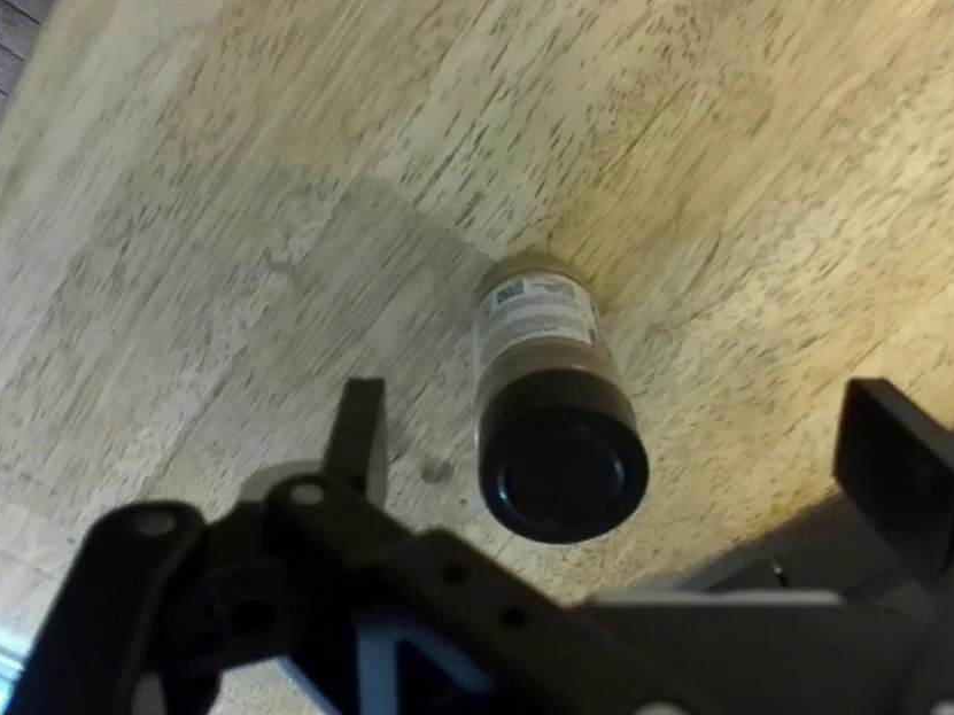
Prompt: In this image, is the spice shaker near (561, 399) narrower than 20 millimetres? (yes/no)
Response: No

